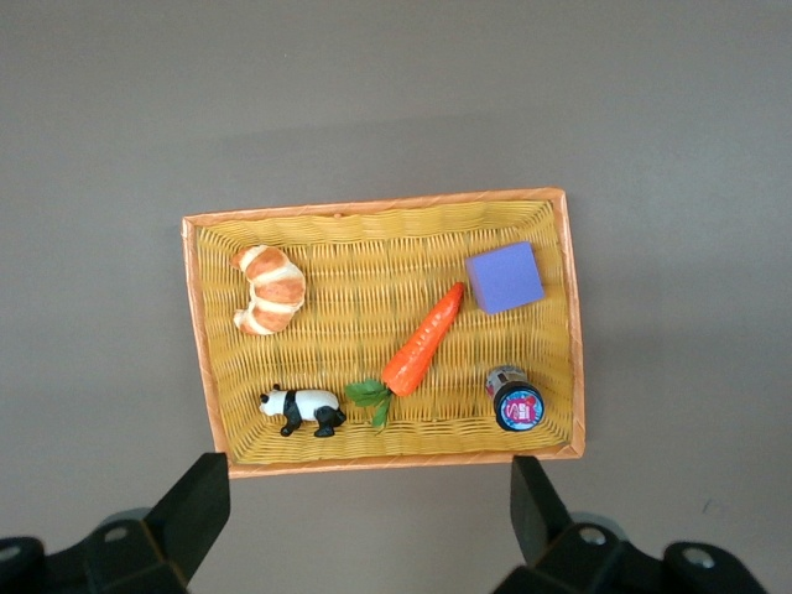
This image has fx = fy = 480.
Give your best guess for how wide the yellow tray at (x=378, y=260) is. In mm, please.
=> 278
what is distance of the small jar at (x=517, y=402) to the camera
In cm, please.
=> 47.4
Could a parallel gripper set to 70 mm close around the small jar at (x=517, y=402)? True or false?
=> True.
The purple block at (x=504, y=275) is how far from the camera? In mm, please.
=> 485
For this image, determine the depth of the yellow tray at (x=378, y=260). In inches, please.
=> 21.6
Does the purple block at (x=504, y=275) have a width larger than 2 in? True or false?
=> True.
